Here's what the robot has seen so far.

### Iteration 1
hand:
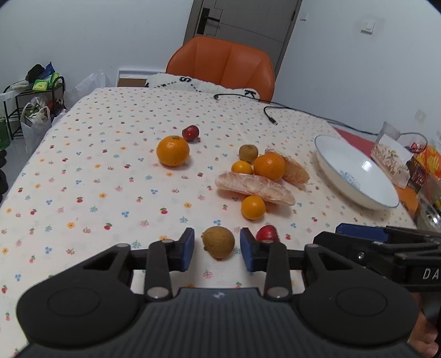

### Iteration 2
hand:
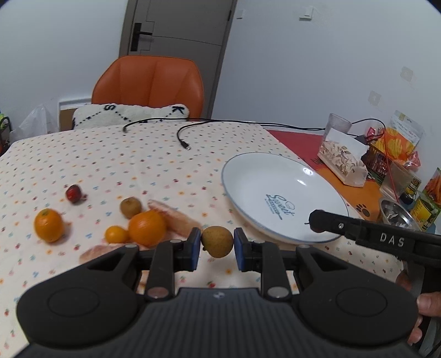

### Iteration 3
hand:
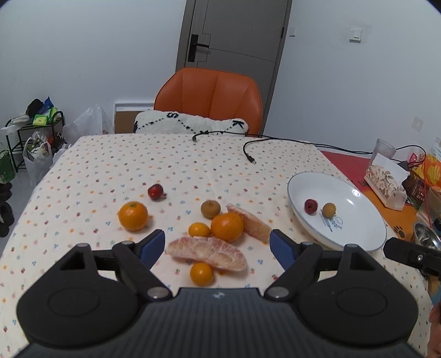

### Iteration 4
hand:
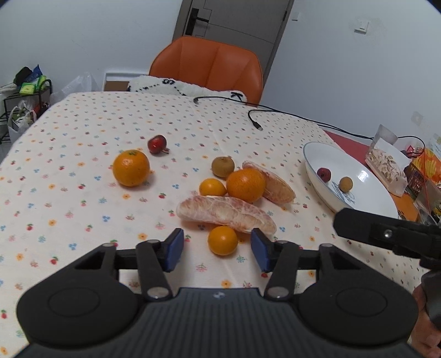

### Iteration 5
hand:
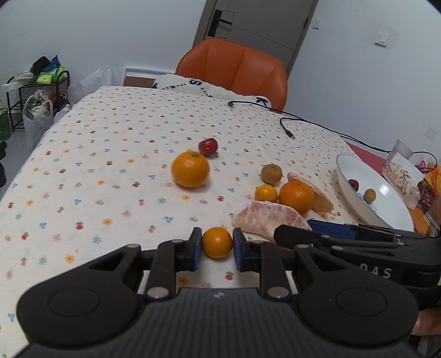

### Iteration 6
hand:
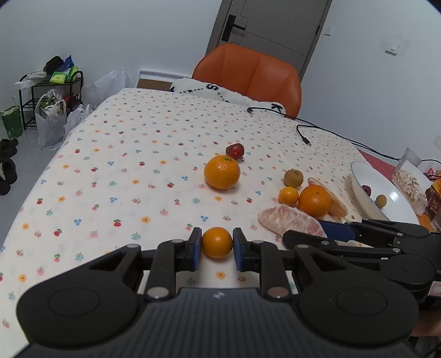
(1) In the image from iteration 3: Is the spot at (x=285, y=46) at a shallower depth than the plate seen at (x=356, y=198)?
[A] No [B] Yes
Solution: A
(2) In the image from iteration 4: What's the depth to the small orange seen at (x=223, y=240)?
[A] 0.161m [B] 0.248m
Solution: A
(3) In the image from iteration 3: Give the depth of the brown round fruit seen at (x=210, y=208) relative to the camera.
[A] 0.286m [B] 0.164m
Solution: A
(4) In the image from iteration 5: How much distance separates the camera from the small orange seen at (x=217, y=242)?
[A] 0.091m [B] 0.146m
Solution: B
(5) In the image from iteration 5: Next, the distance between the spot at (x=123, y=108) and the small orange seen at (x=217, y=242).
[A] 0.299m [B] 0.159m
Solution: A
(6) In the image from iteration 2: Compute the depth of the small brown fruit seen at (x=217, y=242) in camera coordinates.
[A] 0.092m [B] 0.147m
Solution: B
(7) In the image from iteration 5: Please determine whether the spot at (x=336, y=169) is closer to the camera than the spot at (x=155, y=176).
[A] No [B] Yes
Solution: A
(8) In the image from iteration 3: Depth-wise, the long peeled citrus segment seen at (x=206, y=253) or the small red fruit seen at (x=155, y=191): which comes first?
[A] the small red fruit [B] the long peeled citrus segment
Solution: B
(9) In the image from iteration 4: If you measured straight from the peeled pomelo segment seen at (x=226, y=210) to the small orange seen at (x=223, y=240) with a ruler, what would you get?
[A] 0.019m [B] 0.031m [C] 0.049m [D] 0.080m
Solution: B
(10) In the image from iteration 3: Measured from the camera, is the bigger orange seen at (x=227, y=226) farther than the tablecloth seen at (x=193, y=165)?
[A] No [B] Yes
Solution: A
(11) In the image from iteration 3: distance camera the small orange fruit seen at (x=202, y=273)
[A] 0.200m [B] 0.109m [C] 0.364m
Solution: A
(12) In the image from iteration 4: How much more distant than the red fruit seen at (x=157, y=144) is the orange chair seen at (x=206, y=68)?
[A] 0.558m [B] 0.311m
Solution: A
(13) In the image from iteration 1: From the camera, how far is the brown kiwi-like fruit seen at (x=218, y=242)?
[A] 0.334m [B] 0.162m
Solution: B
